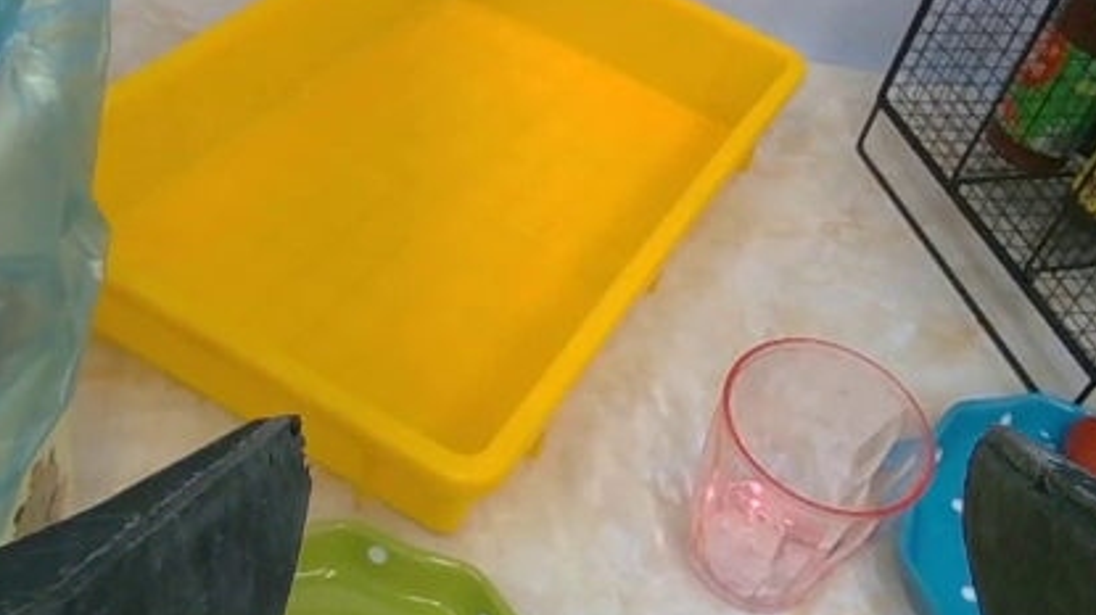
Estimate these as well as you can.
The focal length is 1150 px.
Is the pink cup narrow enough to fit in the gripper, which opens to 20 cm? Write 1 for yes and 0 for no.
Answer:
1
Would a person carrying the green plate at <392, 611> over to the bottle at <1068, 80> have to move it toward the right or the left side of the photo?
Answer:
right
is the bottle left or right of the pink cup in this picture?
Answer:
right
